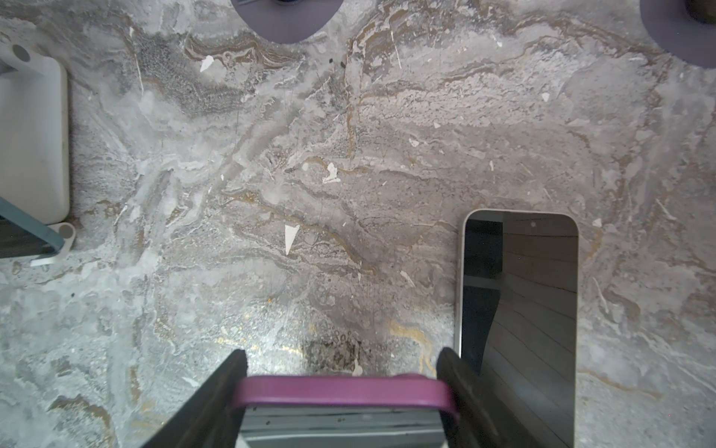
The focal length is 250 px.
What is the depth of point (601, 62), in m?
0.172
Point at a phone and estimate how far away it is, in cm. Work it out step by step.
Position in the image: (518, 255)
Endpoints: (456, 327), (576, 330)
Apparent span = sqrt((576 - 456)**2 + (330 - 327)**2) = 120 px
True span ~ 7.3 cm
Distance = focal length * true span / apparent span = 250 * 7.3 / 120 = 15.2 cm
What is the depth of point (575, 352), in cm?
15.3
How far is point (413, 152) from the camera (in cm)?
17.2
